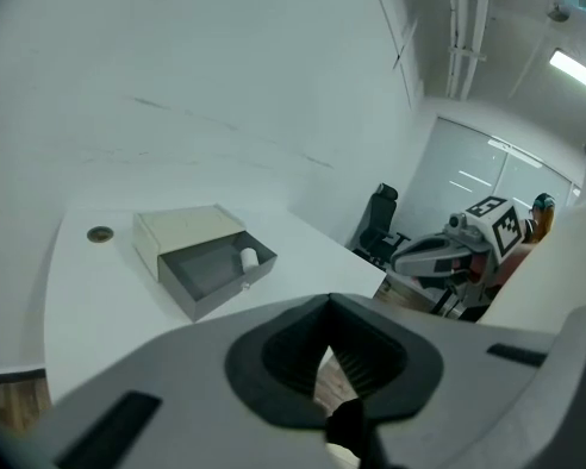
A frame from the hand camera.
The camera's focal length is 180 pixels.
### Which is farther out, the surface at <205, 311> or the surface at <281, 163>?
surface at <281, 163>

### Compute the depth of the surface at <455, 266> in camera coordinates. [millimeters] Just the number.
178

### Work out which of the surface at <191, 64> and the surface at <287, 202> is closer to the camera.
surface at <191, 64>

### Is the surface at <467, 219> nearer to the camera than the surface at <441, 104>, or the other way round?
surface at <467, 219>

